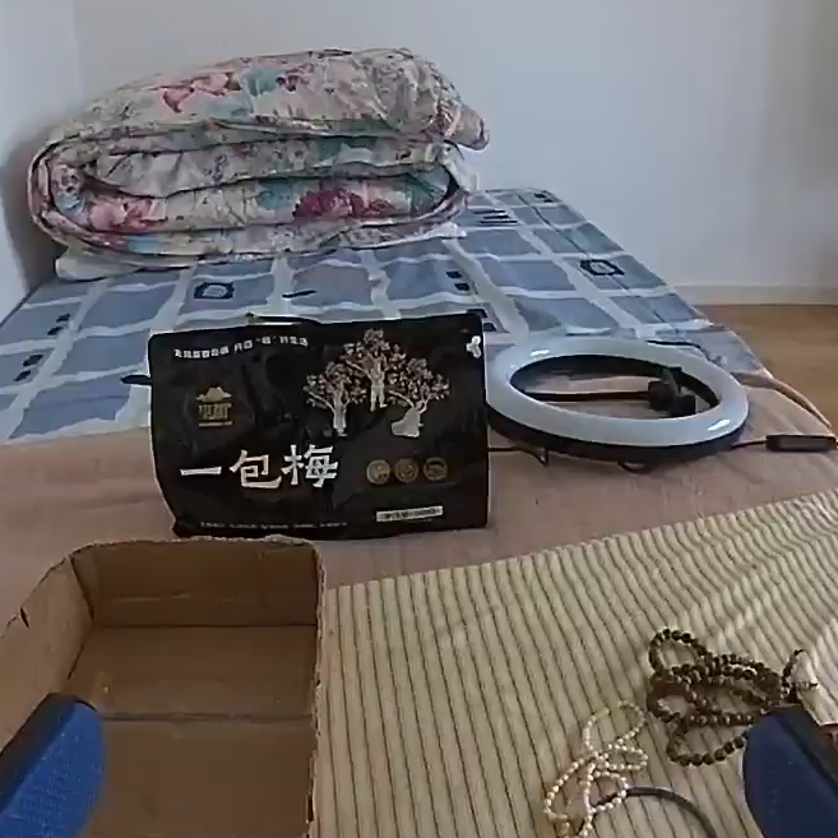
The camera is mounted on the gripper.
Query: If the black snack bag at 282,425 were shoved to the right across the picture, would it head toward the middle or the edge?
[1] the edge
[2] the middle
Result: [2]
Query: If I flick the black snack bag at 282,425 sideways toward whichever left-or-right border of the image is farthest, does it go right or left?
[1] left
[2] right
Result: [2]
